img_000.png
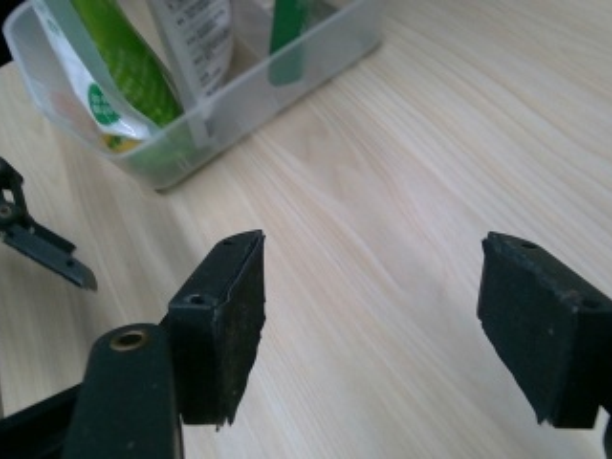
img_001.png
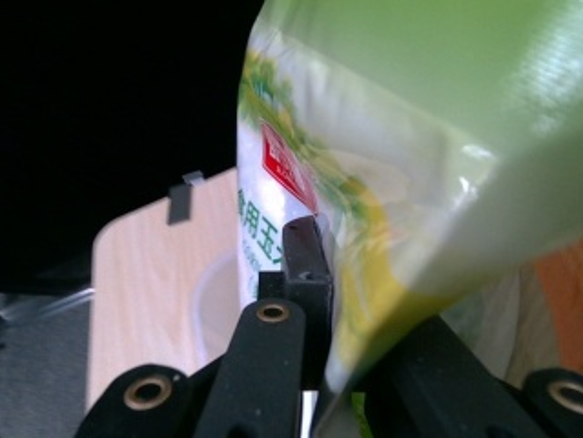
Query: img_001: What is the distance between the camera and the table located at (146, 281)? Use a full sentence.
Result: Along the camera's viewing axis, the table located at (146, 281) is 0.309 m out.
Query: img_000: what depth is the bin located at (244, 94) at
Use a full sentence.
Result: The camera is separated from the bin located at (244, 94) by 0.276 m.
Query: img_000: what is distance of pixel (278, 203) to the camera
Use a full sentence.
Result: From the look of it, pixel (278, 203) is 0.274 m from the camera.
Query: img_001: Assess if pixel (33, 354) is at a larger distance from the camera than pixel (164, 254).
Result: Yes.
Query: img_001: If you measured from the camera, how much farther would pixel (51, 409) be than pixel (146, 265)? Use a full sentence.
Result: Pixel (51, 409) is more remote from the camera than pixel (146, 265) by 0.663 m.
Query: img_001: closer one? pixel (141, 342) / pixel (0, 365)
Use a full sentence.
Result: In the depth comparison of pixel (141, 342) and pixel (0, 365), the closer one is pixel (141, 342).
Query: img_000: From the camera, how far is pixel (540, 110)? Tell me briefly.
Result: Looking through the camera, pixel (540, 110) is about 0.251 m away.
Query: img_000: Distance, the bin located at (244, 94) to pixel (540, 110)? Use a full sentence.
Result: The segment joining the bin located at (244, 94) and pixel (540, 110) has a length of 0.190 m.
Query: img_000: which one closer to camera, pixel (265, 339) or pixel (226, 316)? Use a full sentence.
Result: In the depth comparison of pixel (265, 339) and pixel (226, 316), the closer one is pixel (226, 316).
